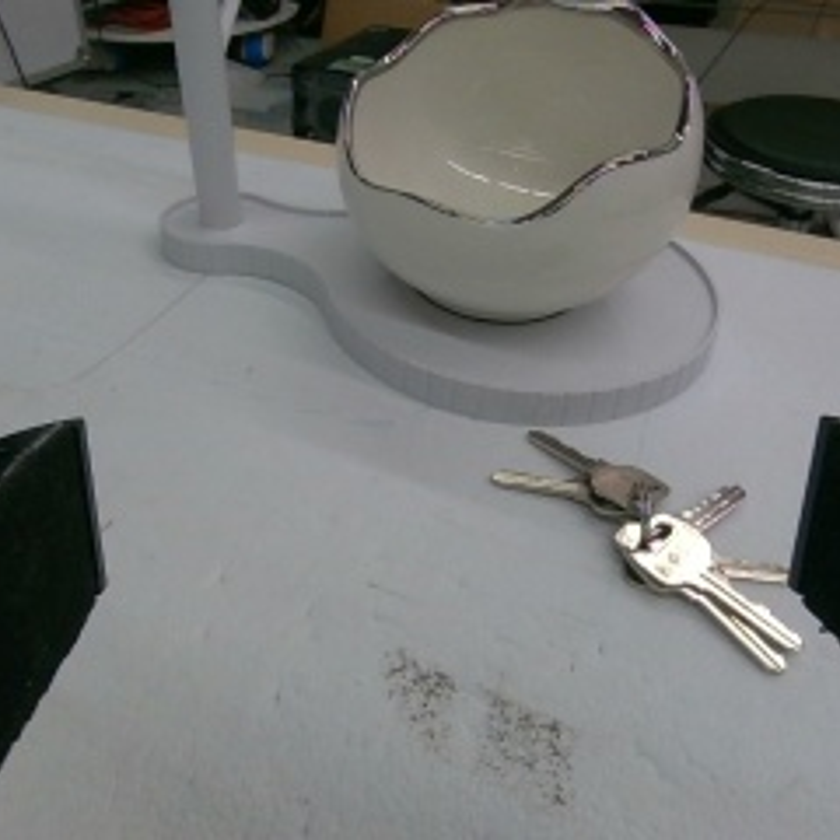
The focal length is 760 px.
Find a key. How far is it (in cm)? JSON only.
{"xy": [617, 481], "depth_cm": 24.8}
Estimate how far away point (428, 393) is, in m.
0.28
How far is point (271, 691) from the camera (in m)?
0.20
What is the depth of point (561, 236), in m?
0.25
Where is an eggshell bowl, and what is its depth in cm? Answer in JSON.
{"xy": [519, 127], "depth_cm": 32.5}
